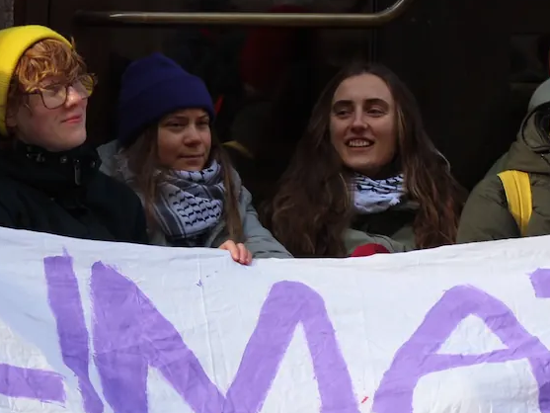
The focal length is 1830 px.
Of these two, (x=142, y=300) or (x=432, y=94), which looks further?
(x=432, y=94)

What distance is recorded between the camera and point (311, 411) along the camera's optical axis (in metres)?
4.45

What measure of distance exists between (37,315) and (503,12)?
2697mm

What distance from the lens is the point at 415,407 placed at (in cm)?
445

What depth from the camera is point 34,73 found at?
200 inches

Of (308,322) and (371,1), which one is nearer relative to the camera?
(308,322)

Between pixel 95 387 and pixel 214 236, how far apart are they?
3.99 feet

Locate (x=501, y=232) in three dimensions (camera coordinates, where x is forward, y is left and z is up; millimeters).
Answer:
(5140, -635, -73)

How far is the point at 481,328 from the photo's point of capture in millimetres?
4729

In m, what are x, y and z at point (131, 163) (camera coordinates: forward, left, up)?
(5.62, 0.44, 0.13)

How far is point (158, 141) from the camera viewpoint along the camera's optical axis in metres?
5.58

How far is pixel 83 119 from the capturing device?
5.13 metres

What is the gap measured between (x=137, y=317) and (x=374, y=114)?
56.9 inches

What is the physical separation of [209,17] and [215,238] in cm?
100

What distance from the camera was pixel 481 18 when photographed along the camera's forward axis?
21.6ft

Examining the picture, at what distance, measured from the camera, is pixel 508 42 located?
6592mm

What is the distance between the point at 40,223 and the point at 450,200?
4.51ft

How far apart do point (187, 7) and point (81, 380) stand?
2172mm

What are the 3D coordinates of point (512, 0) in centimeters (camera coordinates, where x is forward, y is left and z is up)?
(659, -85, 74)

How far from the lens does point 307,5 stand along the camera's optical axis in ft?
20.6
